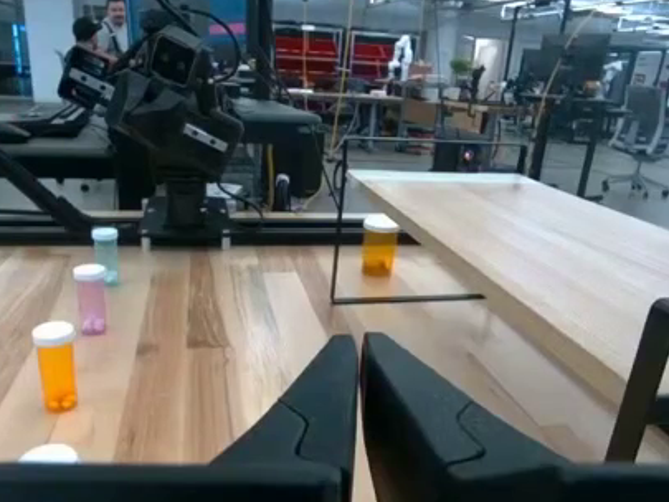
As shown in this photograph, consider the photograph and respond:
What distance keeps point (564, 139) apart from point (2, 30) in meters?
4.07

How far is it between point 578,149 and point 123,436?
14.616 feet

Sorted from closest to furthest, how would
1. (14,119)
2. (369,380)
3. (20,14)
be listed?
(369,380) → (14,119) → (20,14)

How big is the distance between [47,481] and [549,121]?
425.8 cm

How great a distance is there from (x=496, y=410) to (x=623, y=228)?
168mm

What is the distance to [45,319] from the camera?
1.635ft

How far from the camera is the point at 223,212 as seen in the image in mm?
787

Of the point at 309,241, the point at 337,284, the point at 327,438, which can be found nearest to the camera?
the point at 327,438

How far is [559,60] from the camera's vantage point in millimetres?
3742

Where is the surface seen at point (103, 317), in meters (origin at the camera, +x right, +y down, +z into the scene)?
(-0.214, 0.062, 0.483)

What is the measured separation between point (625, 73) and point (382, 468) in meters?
4.73

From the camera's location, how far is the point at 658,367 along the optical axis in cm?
18.9

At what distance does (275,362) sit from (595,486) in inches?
17.45

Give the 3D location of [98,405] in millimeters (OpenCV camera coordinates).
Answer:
(-175, 114, 384)

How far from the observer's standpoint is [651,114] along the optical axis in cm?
415.5

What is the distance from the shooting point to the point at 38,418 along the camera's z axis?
0.36 meters

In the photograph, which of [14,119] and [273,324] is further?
[14,119]

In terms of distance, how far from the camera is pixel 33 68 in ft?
12.18

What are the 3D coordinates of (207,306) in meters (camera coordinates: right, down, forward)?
(-0.134, 0.058, 0.557)

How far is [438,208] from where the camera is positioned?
417 mm

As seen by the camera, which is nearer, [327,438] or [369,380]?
[327,438]

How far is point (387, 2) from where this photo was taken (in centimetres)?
392.6

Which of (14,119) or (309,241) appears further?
(14,119)
